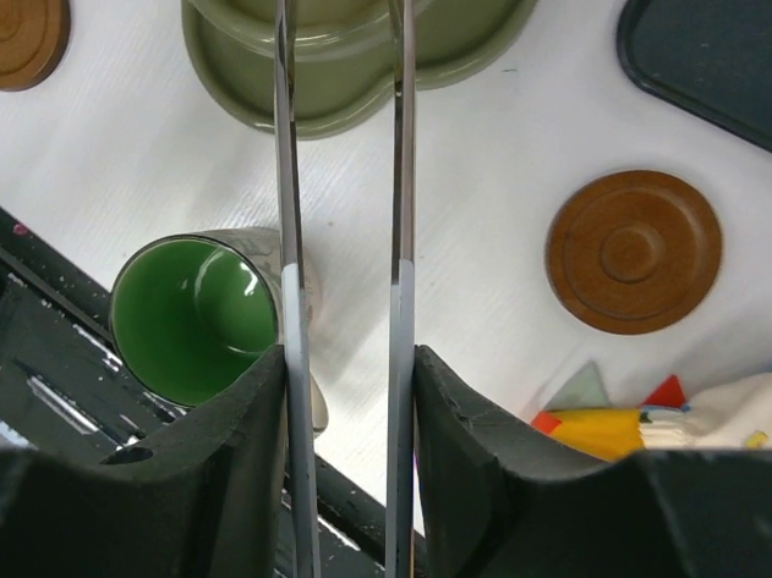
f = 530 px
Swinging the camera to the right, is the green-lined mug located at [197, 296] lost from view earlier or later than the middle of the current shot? earlier
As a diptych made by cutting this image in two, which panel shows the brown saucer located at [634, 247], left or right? right
